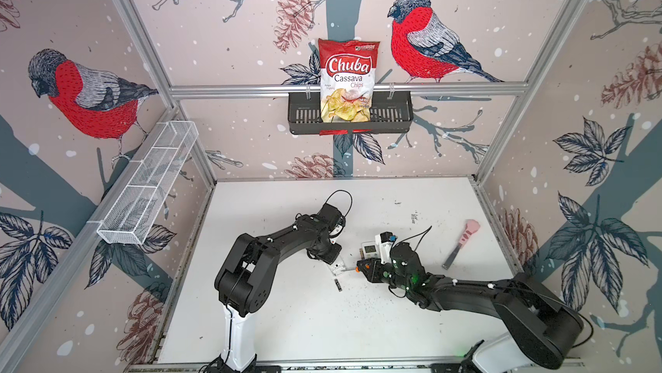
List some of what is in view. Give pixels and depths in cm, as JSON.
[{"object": "white wire mesh shelf", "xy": [129, 217], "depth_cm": 71.8}, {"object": "Chuba cassava chips bag", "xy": [347, 69], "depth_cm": 84.3}, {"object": "pink handled brush", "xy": [473, 226], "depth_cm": 104.2}]
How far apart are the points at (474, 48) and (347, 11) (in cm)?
41.4
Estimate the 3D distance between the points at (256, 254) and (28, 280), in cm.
42.3
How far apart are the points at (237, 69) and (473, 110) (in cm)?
84.4
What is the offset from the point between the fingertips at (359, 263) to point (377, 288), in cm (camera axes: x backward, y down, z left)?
-2.8, 8.9, -6.2
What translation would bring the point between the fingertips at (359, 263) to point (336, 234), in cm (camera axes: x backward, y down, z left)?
3.6, -9.3, 7.4
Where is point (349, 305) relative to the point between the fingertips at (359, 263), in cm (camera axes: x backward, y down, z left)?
0.4, 13.1, 3.2
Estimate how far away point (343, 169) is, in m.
1.26
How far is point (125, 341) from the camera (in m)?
0.76
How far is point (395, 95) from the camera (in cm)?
93.5
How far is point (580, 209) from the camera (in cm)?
75.8
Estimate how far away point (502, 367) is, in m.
0.58
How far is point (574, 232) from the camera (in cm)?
78.1
